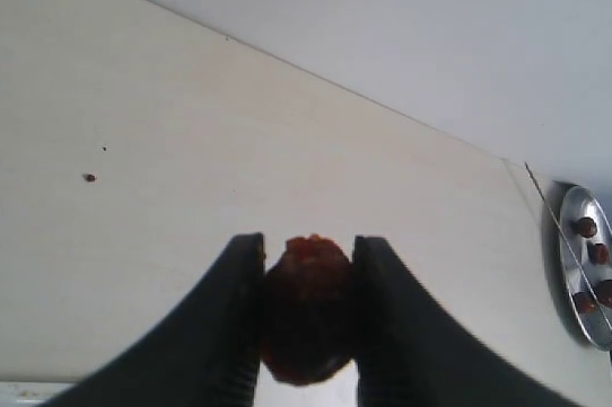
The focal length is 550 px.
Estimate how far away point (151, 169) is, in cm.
31.0
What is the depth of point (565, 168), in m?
0.675
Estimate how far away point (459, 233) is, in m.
0.532
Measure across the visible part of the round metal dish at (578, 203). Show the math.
Real span ≈ 20.1 cm
Edge pixels: (574, 187), (609, 349)
Span in pixels = √((609 - 574)² + (349 - 187)²) = 166 px
